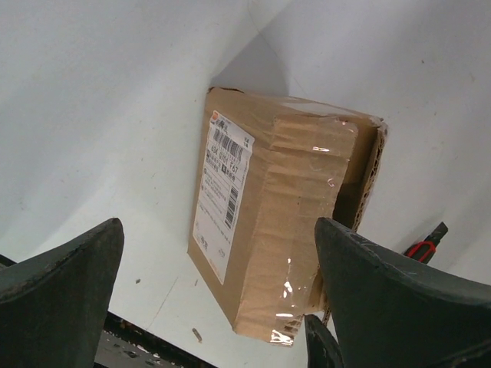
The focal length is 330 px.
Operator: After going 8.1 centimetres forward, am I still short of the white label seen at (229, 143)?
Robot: Yes.
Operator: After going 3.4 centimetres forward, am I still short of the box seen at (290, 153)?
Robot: Yes.
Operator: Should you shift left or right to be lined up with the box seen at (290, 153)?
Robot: Right, as far as I can tell.
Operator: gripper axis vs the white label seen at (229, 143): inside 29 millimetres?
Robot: No.
